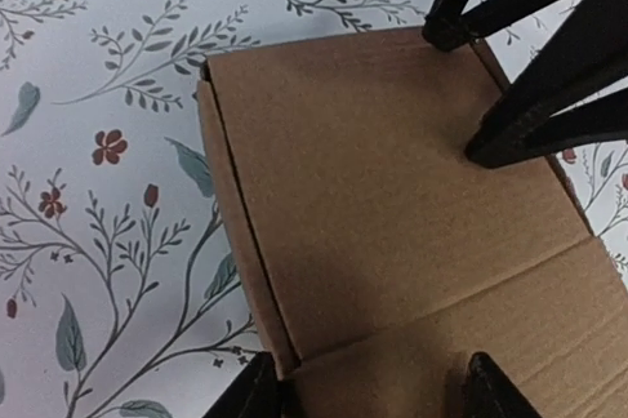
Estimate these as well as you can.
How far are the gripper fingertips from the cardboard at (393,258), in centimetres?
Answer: 3
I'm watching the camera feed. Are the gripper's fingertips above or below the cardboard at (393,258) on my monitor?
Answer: below
